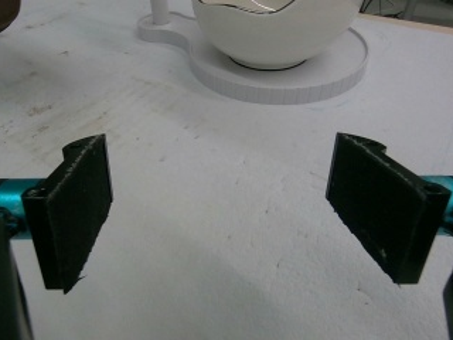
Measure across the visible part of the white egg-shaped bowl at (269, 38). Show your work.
Physical size: about 10.4 cm
Edges: (204, 34), (340, 34)
Size in pixels = 340 - 204 = 136 px
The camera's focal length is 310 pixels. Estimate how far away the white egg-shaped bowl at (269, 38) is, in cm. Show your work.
Distance from the camera = focal length * physical size / size in pixels = 310 * 10.4 / 136 = 23.7 cm
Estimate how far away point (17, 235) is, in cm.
7.8
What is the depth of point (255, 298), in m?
0.143
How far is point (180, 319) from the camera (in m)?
0.138
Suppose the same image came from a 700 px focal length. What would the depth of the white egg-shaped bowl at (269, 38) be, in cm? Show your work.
Distance from the camera = focal length * physical size / size in pixels = 700 * 10.4 / 136 = 53.5 cm
